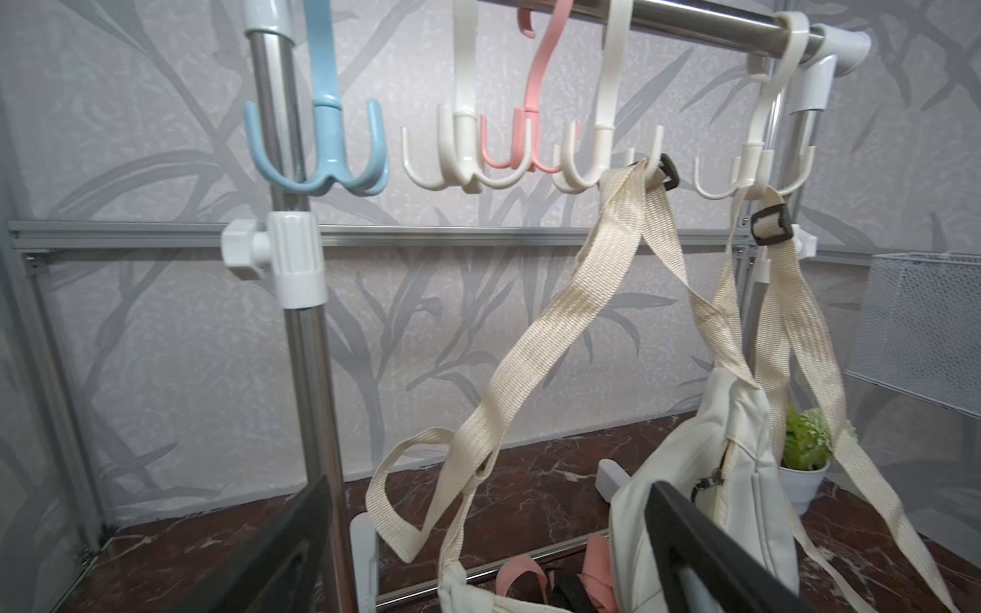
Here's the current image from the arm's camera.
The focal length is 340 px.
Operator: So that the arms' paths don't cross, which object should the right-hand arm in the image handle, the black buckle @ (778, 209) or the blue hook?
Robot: the black buckle
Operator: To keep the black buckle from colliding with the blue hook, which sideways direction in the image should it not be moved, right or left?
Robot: left
